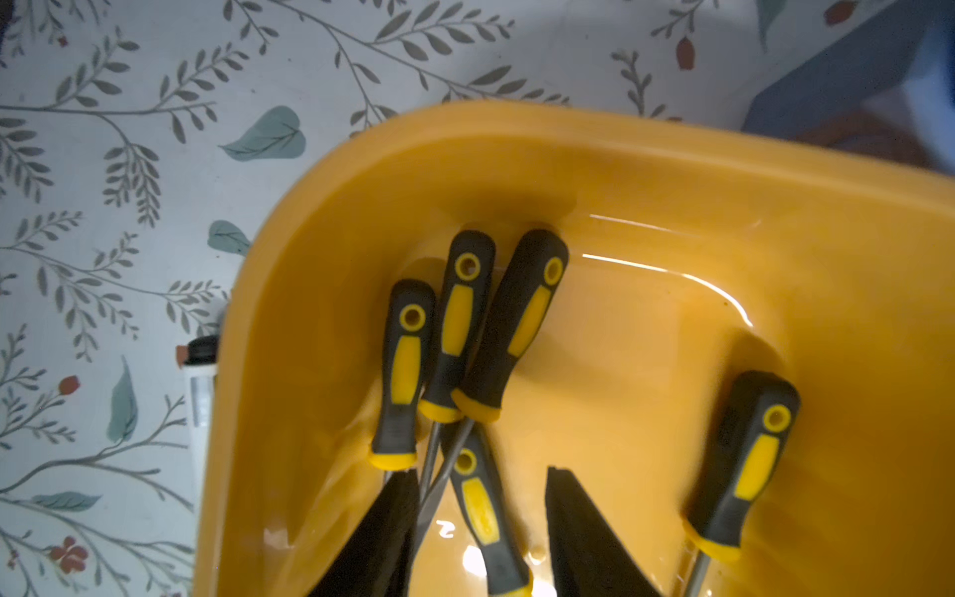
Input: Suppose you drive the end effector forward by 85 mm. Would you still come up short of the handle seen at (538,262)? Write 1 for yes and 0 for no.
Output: 0
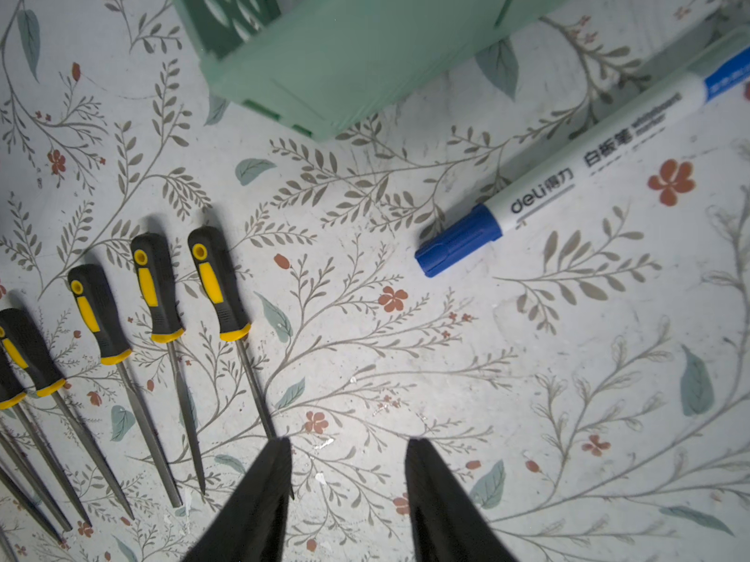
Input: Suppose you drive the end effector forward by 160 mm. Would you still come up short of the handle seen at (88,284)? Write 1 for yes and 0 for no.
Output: 0
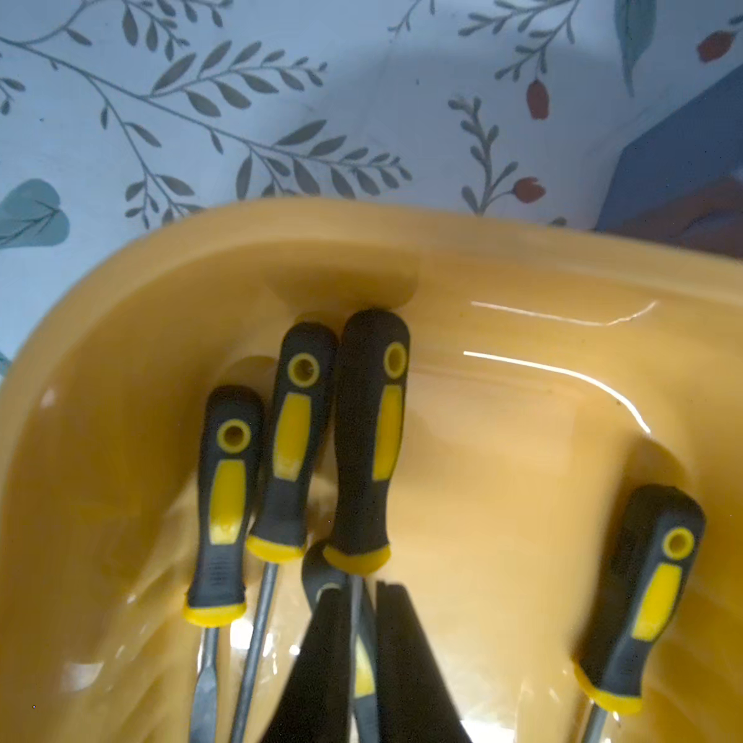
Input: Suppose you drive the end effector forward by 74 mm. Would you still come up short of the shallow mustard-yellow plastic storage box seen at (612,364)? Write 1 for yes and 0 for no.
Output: 0
